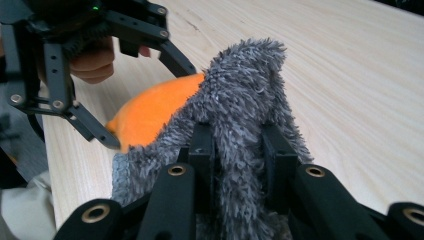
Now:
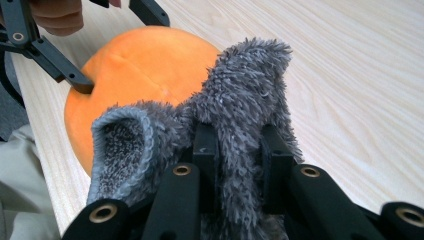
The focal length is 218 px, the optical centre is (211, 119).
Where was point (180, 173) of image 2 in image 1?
on the gripper
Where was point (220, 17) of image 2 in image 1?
hidden
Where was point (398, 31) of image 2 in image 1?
out of view
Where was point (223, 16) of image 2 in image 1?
hidden
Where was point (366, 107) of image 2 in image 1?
[405, 174]
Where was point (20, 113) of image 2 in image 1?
[41, 145]
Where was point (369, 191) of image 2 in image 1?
out of view
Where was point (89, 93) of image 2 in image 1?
moved
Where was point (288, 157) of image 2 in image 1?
on the gripper
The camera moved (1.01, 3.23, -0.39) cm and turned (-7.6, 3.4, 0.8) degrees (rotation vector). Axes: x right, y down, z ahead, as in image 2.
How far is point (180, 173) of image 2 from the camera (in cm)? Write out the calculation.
Match in image 1: it moves with the camera, so can't triangulate
Depth ≈ 6.8 cm
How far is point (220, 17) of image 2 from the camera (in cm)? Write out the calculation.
Match in image 1: hidden, so can't triangulate
Depth ≈ 30.0 cm
